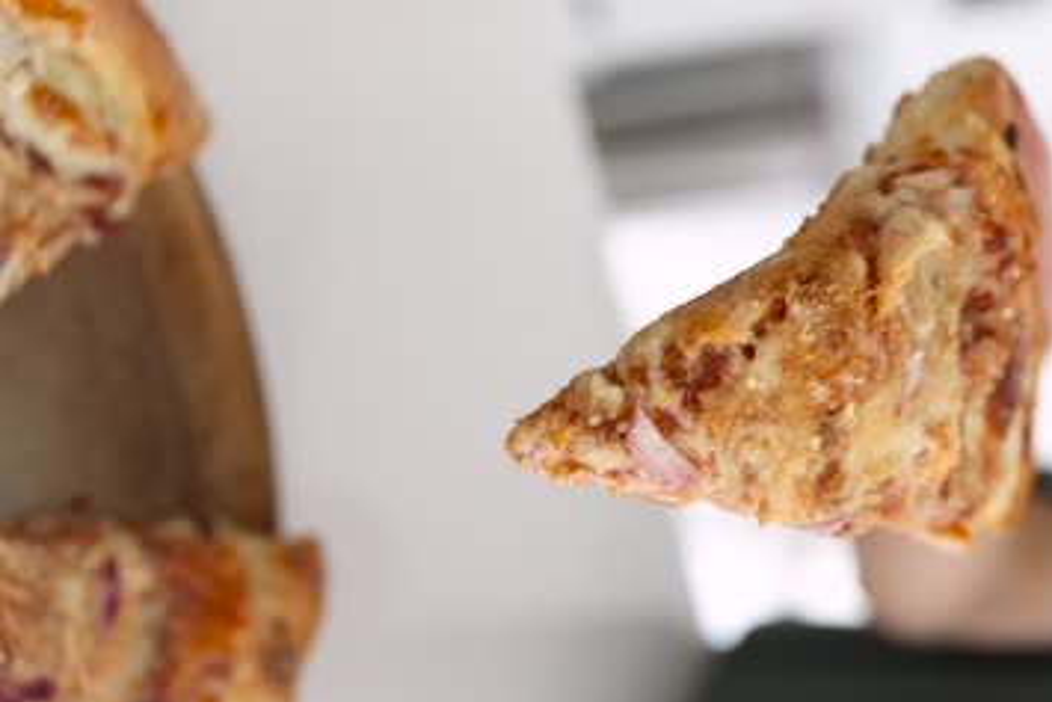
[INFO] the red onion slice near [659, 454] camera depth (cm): 43.1
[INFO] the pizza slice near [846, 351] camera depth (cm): 44.9
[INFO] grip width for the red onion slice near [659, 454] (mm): 9
